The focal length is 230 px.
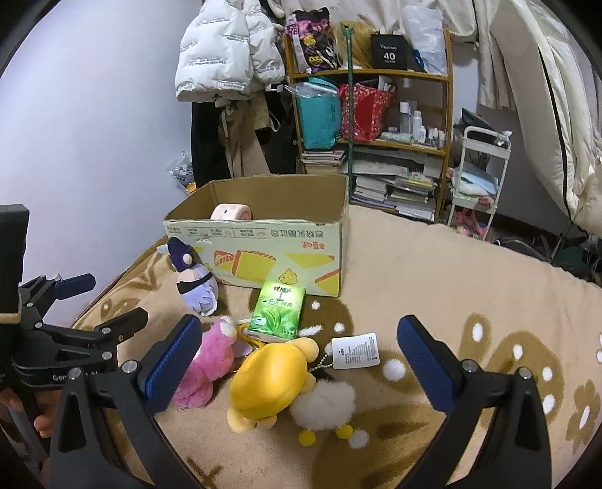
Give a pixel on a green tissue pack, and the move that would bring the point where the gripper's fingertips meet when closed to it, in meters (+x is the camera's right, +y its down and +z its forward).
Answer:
[280,312], offset (-0.023, 0.034, 0.126)

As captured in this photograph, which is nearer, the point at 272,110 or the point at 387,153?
the point at 387,153

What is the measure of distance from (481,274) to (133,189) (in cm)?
133.4

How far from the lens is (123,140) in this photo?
2.557ft

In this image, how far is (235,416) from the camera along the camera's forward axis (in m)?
0.171

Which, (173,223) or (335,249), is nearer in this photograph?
(335,249)

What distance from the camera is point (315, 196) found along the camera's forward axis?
0.361 meters

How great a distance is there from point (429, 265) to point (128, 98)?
132.9cm

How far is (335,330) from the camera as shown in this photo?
0.863ft

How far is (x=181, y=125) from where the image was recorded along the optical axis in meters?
1.009

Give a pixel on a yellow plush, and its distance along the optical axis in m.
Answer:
(272,380), 0.173 m

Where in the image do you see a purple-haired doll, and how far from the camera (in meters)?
(196, 285), 0.268 meters

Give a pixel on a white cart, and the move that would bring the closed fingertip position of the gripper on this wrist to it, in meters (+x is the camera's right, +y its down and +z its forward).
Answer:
[478,180], offset (0.693, -0.305, 0.546)

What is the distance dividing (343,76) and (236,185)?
2.593ft

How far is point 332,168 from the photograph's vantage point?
102.4cm

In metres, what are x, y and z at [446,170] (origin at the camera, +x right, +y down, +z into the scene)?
(0.610, -0.331, 0.785)

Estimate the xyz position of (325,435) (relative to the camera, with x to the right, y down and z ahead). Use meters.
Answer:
(0.025, 0.177, 0.168)

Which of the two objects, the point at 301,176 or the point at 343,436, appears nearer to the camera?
the point at 343,436

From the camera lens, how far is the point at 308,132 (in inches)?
36.94

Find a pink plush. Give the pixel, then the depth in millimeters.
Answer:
(211, 361), 194 millimeters

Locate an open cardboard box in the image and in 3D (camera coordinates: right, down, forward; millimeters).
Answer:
(263, 248), at (-42, -2, 266)

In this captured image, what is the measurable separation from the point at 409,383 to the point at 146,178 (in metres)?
1.284

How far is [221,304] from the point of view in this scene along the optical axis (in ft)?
1.004
